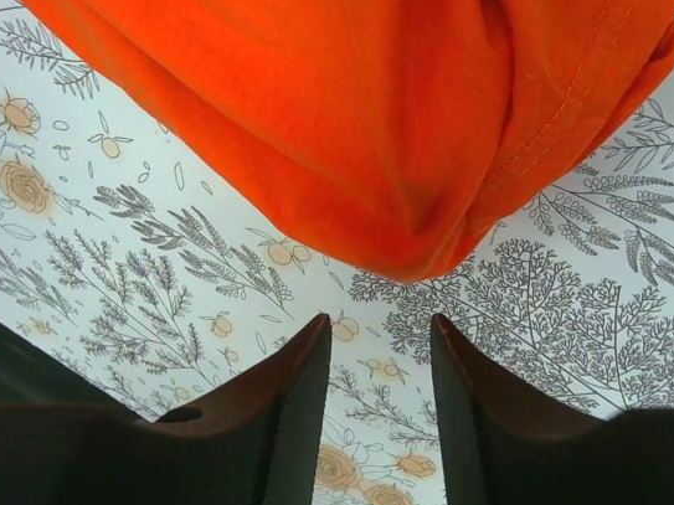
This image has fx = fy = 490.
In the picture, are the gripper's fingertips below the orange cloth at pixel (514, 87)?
Yes.
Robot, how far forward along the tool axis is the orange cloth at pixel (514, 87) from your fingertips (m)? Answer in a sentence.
In the pointing direction, the distance still to close between the jaws and the orange cloth at pixel (514, 87) is 0.041 m.
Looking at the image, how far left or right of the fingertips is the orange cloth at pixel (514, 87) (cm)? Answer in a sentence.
The lateral shift required before the jaws line up with the orange cloth at pixel (514, 87) is 3.7 cm right.
